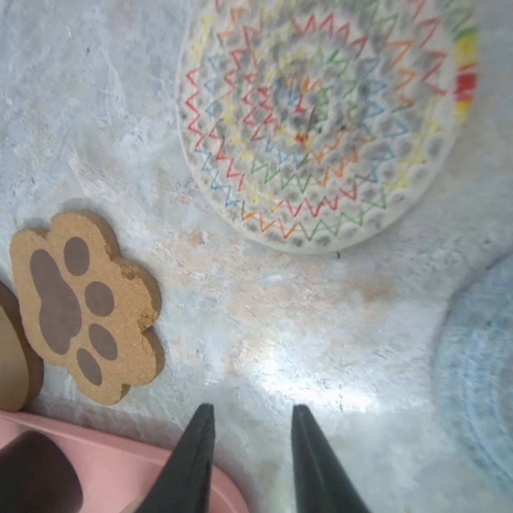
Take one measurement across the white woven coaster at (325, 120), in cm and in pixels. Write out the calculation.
Actual span ≈ 10.4 cm
Edge pixels: (177, 126), (461, 126)
Apparent span = 461 - 177 = 284 px
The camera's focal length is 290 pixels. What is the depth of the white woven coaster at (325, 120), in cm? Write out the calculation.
Distance = focal length * actual span / apparent span = 290 * 10.4 / 284 = 10.6 cm
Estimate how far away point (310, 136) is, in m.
0.108
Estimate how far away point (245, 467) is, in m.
0.160
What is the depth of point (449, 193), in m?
0.096
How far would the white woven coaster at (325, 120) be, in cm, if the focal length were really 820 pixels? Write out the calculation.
Distance = focal length * actual span / apparent span = 820 * 10.4 / 284 = 30.0 cm
